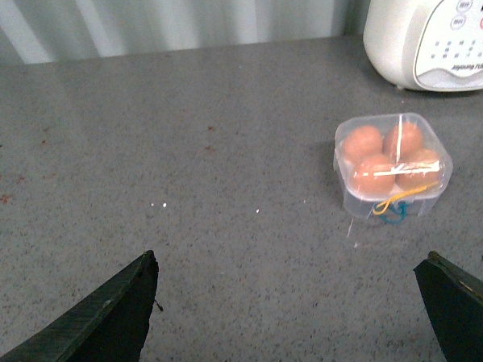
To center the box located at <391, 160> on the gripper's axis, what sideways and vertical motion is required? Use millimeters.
The alignment correction needed for the box located at <391, 160> in the gripper frame is 118 millimeters right and 53 millimeters down.

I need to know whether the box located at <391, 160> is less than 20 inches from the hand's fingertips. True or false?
true

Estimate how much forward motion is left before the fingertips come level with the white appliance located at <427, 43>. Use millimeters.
Roughly 372 millimeters.

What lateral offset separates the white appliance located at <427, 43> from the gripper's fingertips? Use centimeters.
About 20.9 centimeters right, I think.

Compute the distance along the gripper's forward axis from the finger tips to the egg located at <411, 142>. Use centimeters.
22.7 centimeters.

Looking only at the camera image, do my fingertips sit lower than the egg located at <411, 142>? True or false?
True.

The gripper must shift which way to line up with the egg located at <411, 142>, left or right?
Should be right.

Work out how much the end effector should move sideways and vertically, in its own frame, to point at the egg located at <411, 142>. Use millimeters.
It's 146 millimeters right and 44 millimeters down in the gripper's frame.

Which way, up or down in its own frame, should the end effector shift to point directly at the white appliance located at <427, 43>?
The gripper should go up.

